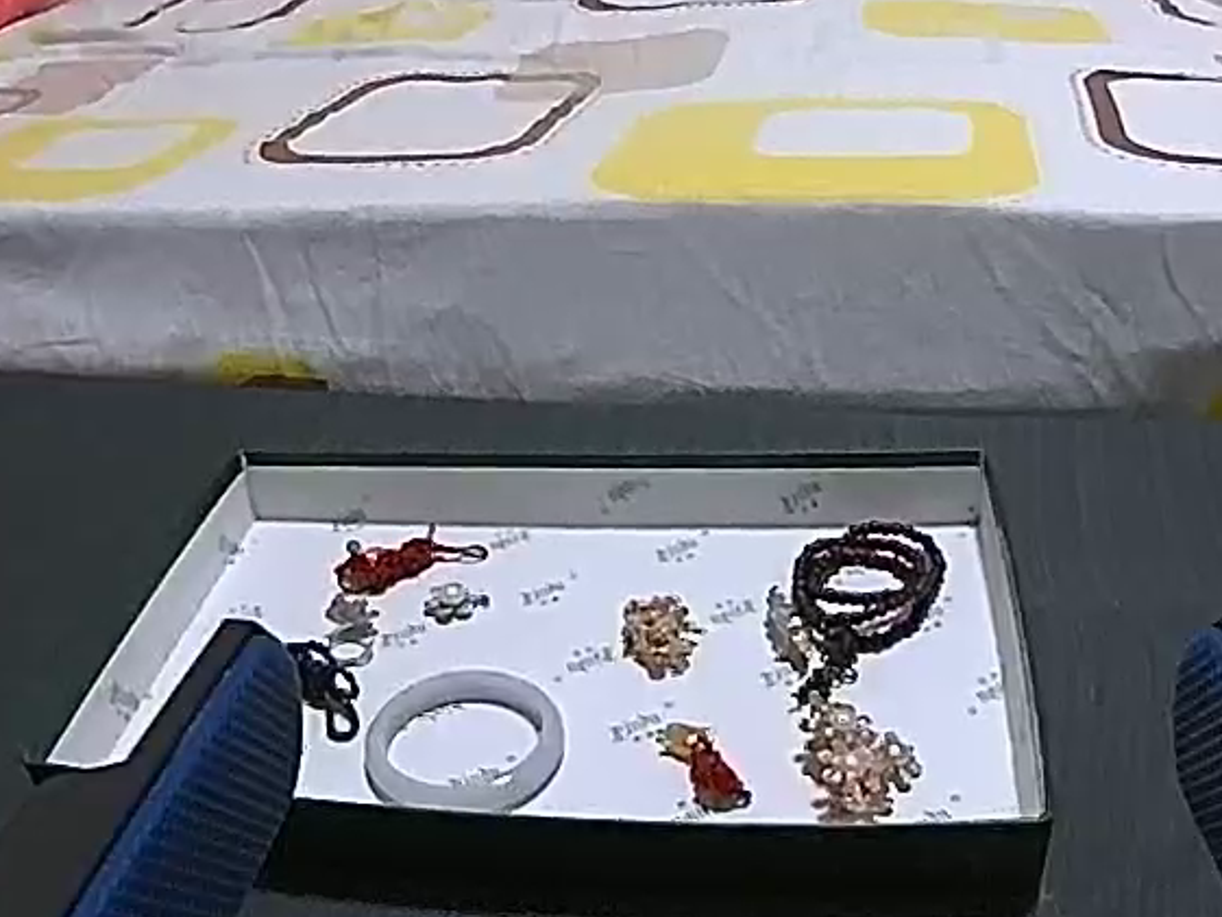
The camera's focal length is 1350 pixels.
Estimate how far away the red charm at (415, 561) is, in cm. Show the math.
True size ≈ 6.5 cm
Edge pixels: (336, 576), (486, 549)
Size in pixels = √((486 - 336)² + (576 - 549)²) = 152 px
Distance from the camera = focal length · true size / size in pixels = 1350 · 6.5 / 152 = 57.7 cm
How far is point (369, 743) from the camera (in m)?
0.43
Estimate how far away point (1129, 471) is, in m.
0.61
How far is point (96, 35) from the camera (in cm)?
135.2
